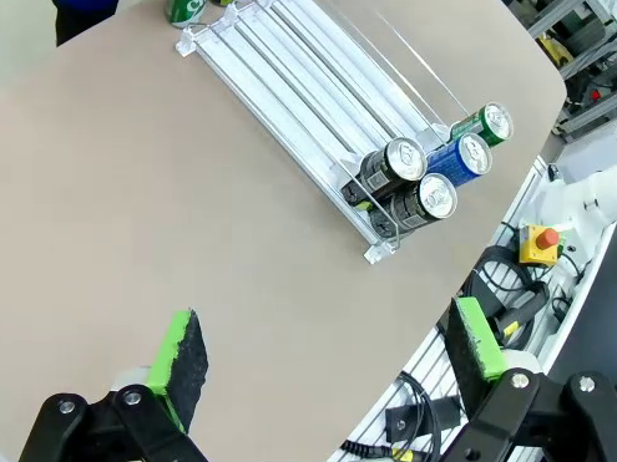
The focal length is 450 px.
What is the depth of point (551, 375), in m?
0.735
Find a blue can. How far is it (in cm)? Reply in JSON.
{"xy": [461, 160], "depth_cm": 48.8}
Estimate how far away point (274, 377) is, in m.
0.481
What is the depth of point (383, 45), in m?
0.694
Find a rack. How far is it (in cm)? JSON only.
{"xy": [334, 94], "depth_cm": 61.9}
